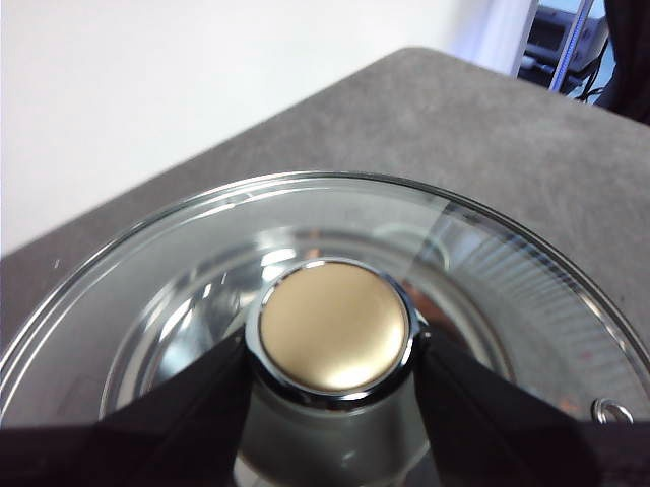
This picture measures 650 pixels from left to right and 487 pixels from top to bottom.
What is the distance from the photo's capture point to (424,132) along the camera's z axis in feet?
2.285

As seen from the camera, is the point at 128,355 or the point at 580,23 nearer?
the point at 128,355

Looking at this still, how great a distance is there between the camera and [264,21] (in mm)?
625

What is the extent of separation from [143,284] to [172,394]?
0.114m

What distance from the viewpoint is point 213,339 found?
0.619ft

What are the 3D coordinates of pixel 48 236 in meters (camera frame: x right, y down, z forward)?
(-0.332, -0.008, 0.541)

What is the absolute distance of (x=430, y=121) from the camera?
71.9cm

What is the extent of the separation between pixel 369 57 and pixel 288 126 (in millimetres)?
250

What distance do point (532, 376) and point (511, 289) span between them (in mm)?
36

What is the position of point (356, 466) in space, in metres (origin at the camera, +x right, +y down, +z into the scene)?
(0.006, 0.056, 0.117)

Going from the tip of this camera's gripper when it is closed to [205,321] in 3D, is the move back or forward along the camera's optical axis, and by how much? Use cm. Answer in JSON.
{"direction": "forward", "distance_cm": 5.9}

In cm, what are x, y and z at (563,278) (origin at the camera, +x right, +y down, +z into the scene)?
(9.3, 1.4, 18.8)

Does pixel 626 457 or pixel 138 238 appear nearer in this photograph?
pixel 626 457

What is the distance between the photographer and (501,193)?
60.1 cm

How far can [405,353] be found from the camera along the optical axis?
0.354ft

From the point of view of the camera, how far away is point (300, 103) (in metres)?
0.751

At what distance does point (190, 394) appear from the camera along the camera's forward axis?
9.0 centimetres

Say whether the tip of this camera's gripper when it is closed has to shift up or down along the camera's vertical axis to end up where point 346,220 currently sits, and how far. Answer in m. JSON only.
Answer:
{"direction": "up", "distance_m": 0.038}

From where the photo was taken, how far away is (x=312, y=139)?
680 mm

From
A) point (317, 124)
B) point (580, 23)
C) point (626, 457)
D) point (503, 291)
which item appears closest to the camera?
point (626, 457)

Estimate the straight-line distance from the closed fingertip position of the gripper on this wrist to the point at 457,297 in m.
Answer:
0.083

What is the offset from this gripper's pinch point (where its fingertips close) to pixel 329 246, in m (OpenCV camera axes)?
(-0.001, -0.026, 0.079)

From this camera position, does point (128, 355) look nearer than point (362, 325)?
No

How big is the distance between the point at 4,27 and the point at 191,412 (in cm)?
47.3

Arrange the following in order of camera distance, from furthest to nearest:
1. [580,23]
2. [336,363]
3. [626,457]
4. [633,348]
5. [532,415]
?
[580,23], [633,348], [336,363], [532,415], [626,457]

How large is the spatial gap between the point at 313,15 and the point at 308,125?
0.159 metres

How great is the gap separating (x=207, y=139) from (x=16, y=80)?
0.819 ft
